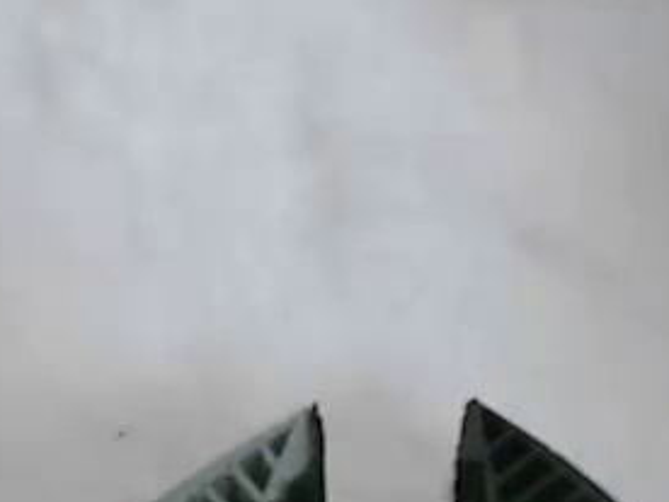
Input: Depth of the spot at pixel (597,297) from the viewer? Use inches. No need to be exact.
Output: 5
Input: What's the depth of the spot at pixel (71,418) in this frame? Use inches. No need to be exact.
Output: 6
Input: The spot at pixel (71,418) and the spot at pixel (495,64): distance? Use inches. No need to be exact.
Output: 3
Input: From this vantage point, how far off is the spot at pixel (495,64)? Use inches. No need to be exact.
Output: 6
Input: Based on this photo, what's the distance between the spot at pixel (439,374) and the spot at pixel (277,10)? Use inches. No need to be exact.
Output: 2
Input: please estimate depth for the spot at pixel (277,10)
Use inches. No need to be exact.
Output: 6
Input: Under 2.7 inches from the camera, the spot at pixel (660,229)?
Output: no
